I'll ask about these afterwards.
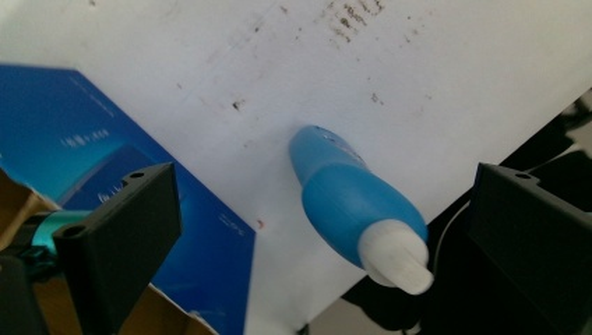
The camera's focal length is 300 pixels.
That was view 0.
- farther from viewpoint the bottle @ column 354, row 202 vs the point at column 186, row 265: the point at column 186, row 265
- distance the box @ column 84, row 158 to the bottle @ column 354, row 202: 7.1 inches
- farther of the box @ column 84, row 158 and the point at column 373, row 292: the point at column 373, row 292
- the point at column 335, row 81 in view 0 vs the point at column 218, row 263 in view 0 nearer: the point at column 218, row 263 in view 0
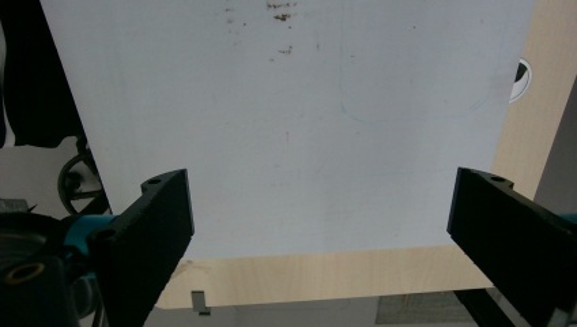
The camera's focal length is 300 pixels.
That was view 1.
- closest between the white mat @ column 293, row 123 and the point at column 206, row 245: the white mat @ column 293, row 123
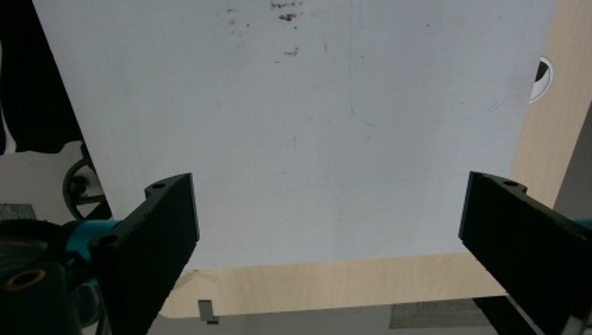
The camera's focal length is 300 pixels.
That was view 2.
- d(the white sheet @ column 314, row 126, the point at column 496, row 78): 8.0 inches
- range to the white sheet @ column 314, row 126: 13.5 inches
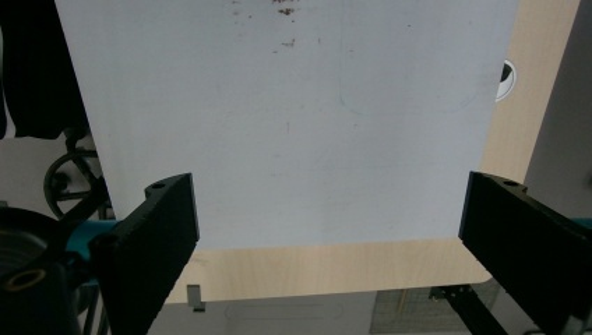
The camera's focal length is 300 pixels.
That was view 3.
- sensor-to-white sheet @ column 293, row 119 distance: 14.8 inches
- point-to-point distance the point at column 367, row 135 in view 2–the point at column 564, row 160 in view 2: 11.0 inches
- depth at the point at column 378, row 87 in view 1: 13.3 inches
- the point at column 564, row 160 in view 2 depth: 15.7 inches
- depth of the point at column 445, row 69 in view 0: 12.4 inches
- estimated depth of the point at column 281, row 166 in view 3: 15.7 inches
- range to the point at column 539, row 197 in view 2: 16.5 inches
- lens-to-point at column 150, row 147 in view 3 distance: 14.8 inches
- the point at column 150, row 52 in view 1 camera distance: 12.3 inches
